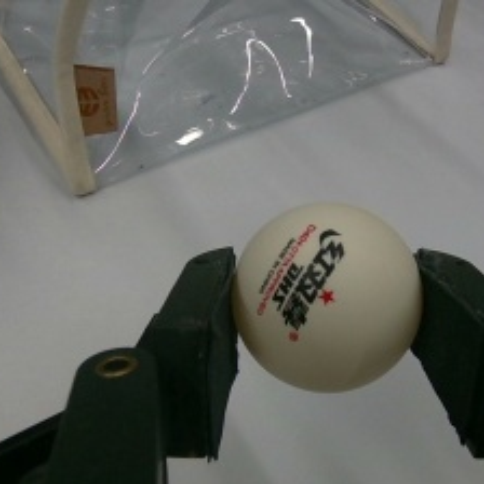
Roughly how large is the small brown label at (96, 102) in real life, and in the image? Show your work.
True span ≈ 2.9 cm
Endpoints: (93, 68), (100, 132)
Span in the image = √((100 − 93)² + (132 − 68)²) = 64 px
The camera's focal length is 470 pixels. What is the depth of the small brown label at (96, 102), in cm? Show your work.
Depth = focal length × true span / span in the image = 470 × 2.9 / 64 = 21.3 cm
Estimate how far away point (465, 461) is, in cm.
16.9
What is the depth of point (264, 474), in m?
0.163
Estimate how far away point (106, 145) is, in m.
0.246
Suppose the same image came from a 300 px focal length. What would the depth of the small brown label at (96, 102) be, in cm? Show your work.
Depth = focal length × true span / span in the image = 300 × 2.9 / 64 = 13.6 cm
